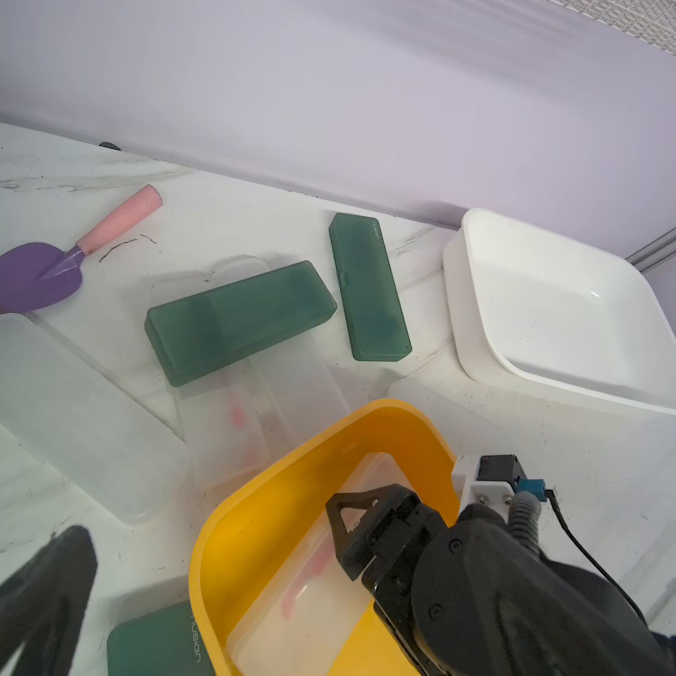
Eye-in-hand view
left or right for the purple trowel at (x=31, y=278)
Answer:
left
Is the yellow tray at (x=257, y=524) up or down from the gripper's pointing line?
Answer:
down
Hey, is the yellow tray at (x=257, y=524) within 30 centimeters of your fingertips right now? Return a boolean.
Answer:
true
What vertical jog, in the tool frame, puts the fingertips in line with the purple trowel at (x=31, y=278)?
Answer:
0.035 meters down
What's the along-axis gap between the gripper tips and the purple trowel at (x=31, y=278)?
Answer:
0.293 meters
